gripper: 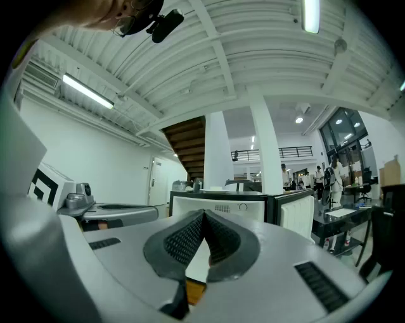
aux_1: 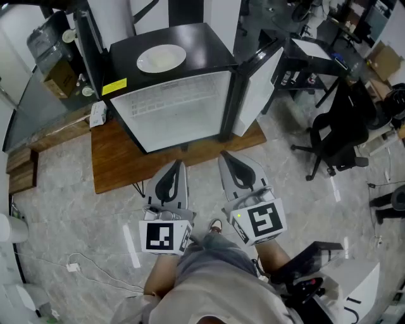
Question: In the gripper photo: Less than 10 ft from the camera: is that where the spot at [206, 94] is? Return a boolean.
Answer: true

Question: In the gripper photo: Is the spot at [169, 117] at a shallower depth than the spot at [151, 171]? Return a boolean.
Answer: true

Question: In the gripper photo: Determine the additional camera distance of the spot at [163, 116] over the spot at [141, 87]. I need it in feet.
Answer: ~2.8 ft

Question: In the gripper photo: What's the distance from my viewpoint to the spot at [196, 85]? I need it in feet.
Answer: ~5.5 ft

